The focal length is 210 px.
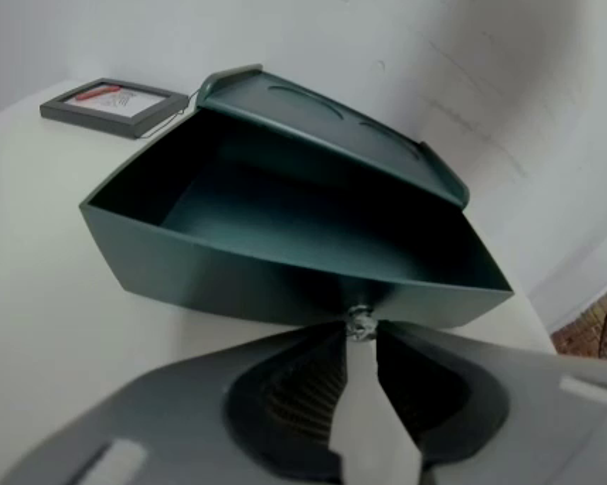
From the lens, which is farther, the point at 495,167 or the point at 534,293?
the point at 534,293

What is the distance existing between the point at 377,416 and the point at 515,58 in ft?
1.40

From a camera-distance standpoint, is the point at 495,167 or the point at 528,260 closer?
the point at 495,167

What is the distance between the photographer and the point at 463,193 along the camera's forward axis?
0.17 metres

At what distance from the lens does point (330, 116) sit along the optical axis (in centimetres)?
18.1

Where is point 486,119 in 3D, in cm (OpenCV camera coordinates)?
(25.9, -18.0, 20.8)

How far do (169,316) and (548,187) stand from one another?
0.63m

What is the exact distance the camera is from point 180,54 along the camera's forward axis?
0.19 m

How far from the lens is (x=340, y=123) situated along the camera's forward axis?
7.04 inches

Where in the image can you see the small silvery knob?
[360, 318]

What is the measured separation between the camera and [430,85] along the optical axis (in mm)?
193

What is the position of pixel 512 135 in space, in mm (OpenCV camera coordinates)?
(329, -172, 212)

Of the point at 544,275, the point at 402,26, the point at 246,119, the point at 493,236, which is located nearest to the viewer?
the point at 246,119

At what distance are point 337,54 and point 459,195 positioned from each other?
206 mm

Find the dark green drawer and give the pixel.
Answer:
[238, 270]

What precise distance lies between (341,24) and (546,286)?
1.31 metres

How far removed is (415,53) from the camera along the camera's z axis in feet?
0.56

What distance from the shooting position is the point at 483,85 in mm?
175

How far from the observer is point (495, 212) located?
0.33m
